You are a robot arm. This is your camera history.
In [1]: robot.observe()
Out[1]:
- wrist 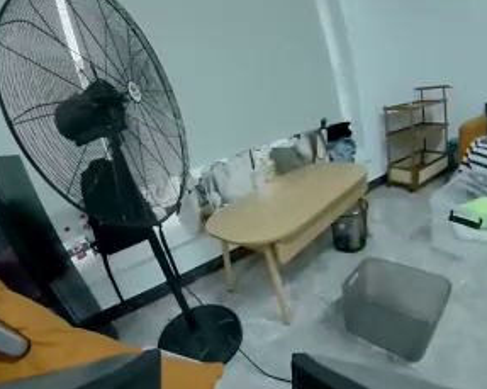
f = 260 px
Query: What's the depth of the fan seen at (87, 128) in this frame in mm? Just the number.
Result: 675
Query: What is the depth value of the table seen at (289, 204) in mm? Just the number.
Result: 1153
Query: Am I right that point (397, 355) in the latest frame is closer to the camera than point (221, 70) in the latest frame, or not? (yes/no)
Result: yes
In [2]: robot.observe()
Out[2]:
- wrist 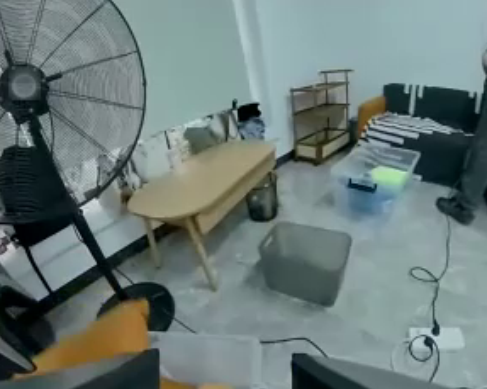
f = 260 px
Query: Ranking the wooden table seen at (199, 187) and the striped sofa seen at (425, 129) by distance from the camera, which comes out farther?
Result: striped sofa
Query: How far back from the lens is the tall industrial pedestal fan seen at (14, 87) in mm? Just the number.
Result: 528
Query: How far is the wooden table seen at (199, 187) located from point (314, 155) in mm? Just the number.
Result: 1421
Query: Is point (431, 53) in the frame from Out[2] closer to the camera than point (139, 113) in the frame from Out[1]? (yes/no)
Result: no
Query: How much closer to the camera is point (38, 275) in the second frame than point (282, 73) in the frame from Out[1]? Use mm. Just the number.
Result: 641
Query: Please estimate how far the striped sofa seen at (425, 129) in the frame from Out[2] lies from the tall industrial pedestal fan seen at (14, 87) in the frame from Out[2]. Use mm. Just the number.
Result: 2311
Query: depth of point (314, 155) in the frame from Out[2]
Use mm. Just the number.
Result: 2273
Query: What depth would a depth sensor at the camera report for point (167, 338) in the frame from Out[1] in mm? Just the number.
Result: 1029
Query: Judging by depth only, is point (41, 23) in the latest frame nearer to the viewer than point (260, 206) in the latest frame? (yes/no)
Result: yes
